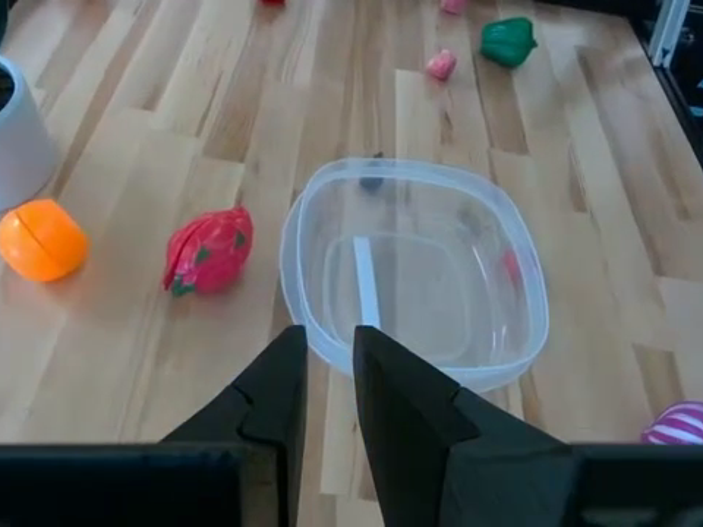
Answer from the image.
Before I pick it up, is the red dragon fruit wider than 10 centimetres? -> no
